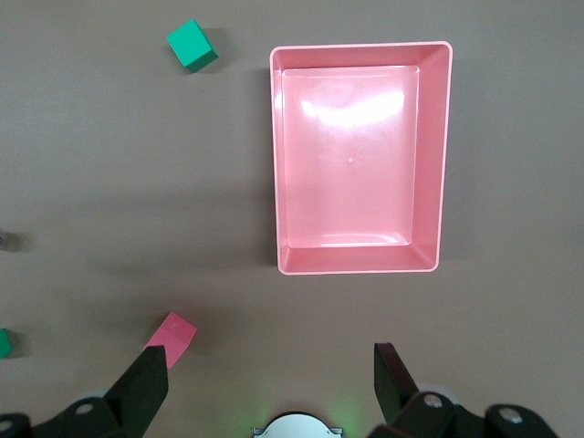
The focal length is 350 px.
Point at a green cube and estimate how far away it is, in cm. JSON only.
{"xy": [189, 43], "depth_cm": 50.7}
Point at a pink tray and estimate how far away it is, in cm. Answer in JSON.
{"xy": [359, 111], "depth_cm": 57.1}
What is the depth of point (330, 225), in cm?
61.9
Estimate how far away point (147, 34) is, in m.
0.549
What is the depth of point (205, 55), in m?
0.522
